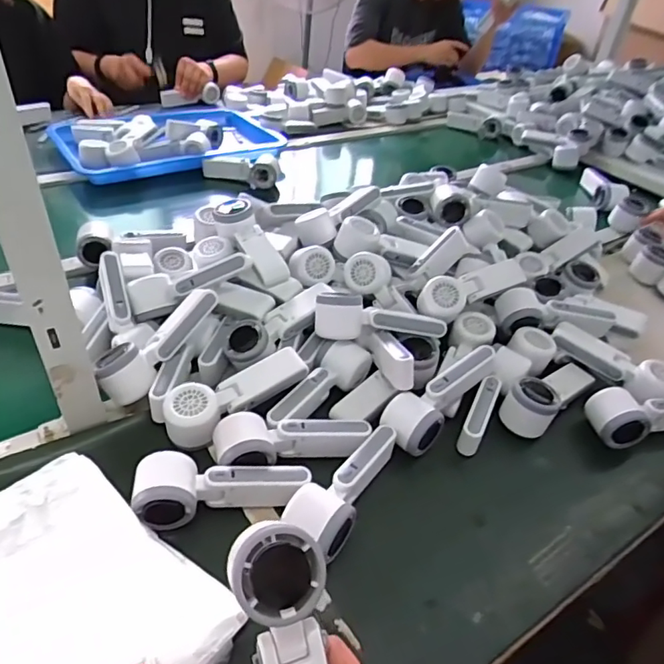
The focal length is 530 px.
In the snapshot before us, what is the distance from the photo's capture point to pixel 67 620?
0.405 metres

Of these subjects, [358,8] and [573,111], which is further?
[358,8]

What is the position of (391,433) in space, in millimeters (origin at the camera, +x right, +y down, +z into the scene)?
(65, 112, 585)

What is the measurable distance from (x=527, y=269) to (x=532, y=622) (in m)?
0.533

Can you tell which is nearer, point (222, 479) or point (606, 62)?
point (222, 479)

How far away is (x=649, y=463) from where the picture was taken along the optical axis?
632mm

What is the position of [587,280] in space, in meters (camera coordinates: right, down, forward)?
(0.405, -0.082, 0.842)

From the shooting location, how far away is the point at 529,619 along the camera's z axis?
0.489 metres

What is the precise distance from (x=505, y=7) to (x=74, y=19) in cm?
129.0

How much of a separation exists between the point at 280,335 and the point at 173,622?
1.144 feet

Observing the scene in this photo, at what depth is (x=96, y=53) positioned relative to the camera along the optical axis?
1518 mm

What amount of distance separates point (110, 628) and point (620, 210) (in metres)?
1.098

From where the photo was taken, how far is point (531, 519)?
0.586m

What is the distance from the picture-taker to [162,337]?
63.1 centimetres

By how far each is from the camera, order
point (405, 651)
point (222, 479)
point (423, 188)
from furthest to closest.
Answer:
point (423, 188) > point (222, 479) > point (405, 651)

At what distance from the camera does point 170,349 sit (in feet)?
2.068

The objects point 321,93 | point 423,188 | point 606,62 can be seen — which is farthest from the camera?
point 606,62

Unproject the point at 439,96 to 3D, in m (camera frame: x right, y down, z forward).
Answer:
(0.318, -0.696, 1.571)

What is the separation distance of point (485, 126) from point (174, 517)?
136.7 centimetres

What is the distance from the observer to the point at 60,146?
44.05 inches

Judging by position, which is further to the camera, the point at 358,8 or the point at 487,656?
the point at 358,8

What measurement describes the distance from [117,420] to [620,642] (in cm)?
123.9

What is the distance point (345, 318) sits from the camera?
669mm
